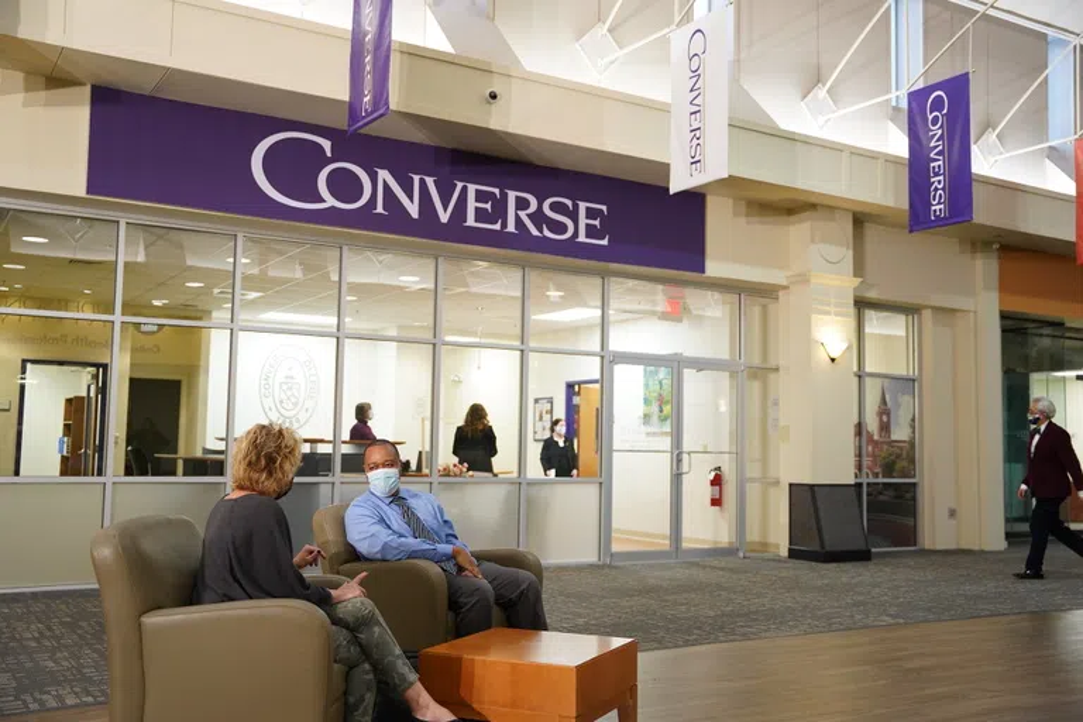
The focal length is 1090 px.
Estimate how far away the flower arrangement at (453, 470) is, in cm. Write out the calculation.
Edge pixels: (437, 472), (473, 472)
True size ≈ 33.5 cm
Size in pixels = 473 - 437 = 36 px
Distance from the camera = focal length · true size / size in pixels = 1090 · 33.5 / 36 = 1014.3 cm
